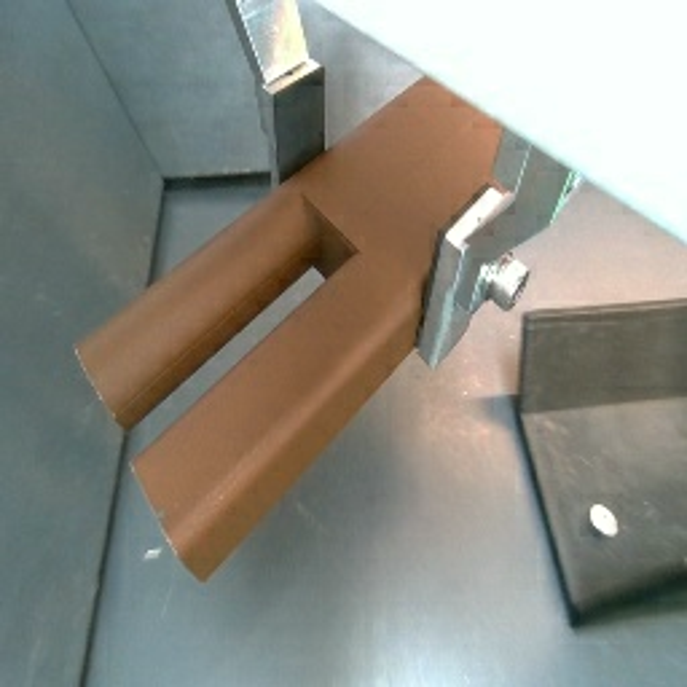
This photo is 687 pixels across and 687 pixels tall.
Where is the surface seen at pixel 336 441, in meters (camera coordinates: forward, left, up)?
(0.220, -0.001, -0.037)

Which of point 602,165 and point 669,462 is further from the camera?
point 669,462

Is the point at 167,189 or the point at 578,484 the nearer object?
the point at 578,484

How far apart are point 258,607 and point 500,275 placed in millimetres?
147

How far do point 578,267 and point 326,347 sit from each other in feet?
0.740

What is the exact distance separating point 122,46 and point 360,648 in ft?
0.988

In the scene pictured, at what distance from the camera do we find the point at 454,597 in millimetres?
190

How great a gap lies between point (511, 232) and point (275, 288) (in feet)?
0.267

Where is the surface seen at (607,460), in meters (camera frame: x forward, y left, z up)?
(0.211, -0.138, -0.043)

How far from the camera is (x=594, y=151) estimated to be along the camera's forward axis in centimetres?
6.0

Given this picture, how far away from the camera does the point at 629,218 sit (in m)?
0.293

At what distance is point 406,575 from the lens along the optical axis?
193mm

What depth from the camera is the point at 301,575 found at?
0.192 metres

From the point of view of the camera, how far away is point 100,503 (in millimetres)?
191

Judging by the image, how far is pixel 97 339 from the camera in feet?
0.424

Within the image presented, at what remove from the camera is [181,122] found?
0.280 metres

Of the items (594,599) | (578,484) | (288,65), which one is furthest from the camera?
(578,484)

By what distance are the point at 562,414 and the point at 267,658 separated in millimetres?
172

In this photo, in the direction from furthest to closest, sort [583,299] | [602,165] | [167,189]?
[167,189]
[583,299]
[602,165]

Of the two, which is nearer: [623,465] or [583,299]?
[623,465]

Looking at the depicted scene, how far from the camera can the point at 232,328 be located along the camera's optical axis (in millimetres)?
146

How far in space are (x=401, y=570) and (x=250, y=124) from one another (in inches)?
8.98

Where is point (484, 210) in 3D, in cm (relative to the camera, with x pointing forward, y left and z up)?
(11.5, -4.1, 2.8)
